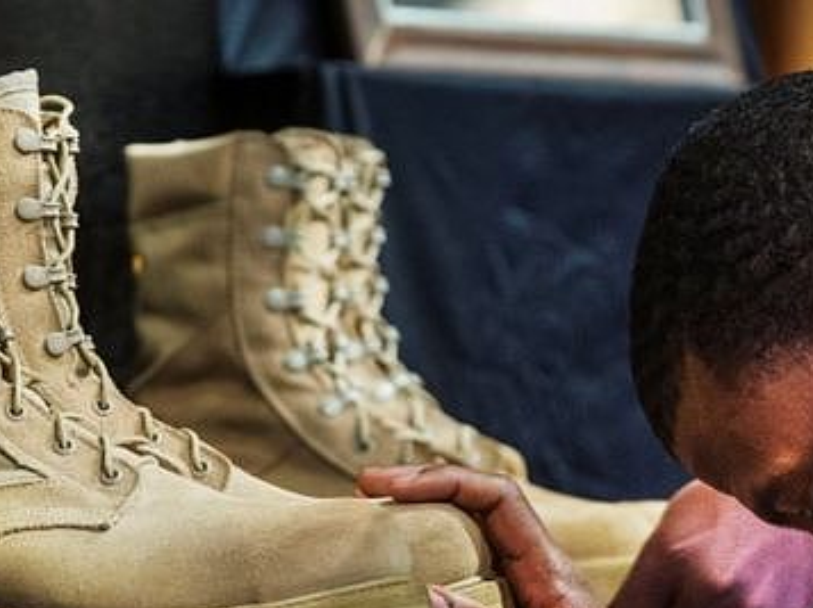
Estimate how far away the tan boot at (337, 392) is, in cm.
253.7
